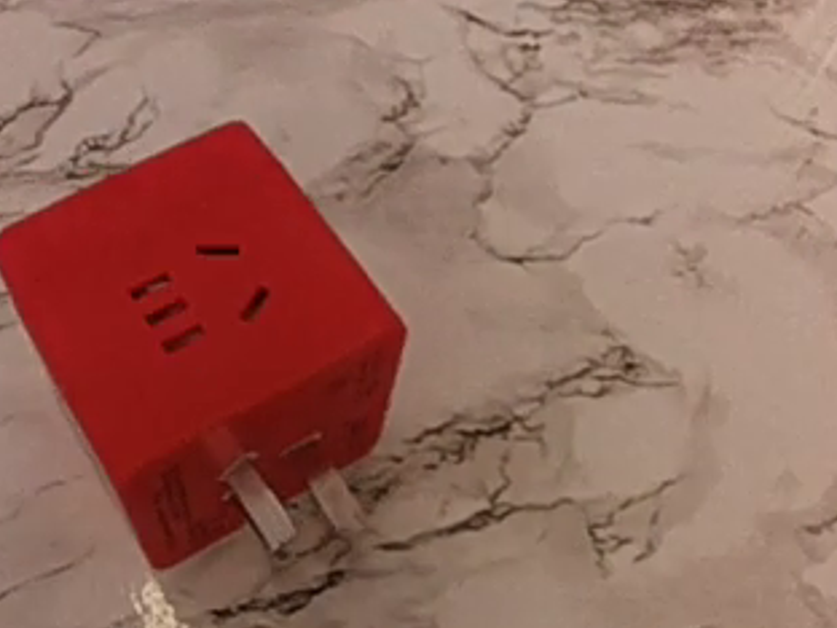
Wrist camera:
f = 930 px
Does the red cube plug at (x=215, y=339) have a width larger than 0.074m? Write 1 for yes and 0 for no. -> 0
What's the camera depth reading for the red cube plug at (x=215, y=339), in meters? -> The range from the camera to the red cube plug at (x=215, y=339) is 0.159m.
